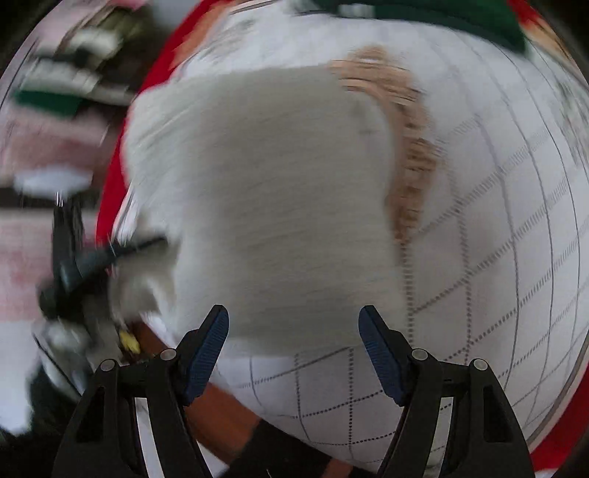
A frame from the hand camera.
sensor-to-spot at x=385, y=225 distance: 17.1 cm
the spot at x=380, y=224 depth (from camera): 17.0 cm
distance camera to the spot at x=346, y=195: 17.0 cm
the spot at x=390, y=117 z-depth: 17.0 cm
distance camera to the spot at x=418, y=279: 16.5 cm
the spot at x=447, y=185 depth value: 15.3 cm
depth at the spot at x=462, y=163: 14.4 cm
